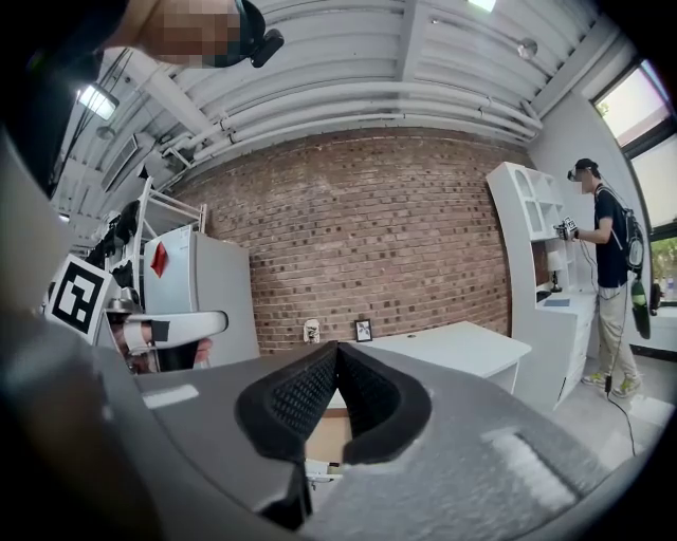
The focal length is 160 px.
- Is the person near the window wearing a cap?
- Yes, the person near the window is wearing a dark cap.
- The spot at pixel (x=444, y=153) is how far from the spot located at (x=311, y=331)?
- roughly 181.2 cm
- What depth does the camera see the spot located at (x=311, y=331) at?
- roughly 98.8 cm
- How far into the scene is the spot at pixel (x=443, y=330), counting from the camera?
- roughly 95.0 cm
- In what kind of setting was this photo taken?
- The photo was taken in an indoor room with a brick wall, white furniture and exposed pipes along the ceiling.
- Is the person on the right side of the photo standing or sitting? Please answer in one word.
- Standing
